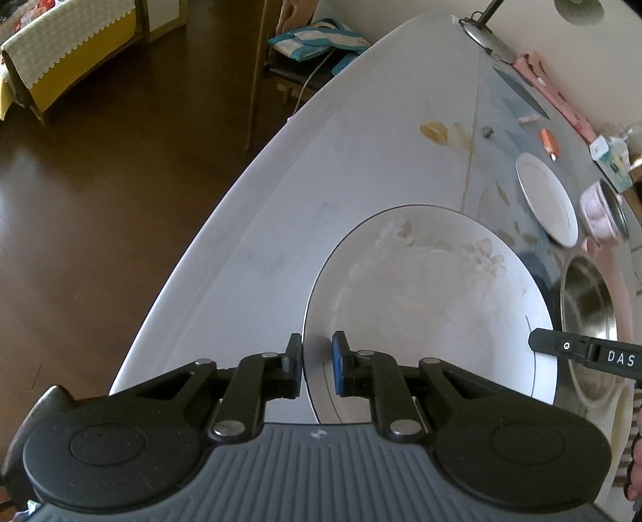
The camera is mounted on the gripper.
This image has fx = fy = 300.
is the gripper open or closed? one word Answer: open
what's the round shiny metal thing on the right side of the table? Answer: a metal bowl
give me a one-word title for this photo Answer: tabletop
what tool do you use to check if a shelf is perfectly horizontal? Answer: a spirit level
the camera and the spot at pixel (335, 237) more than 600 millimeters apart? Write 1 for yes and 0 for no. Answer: 0
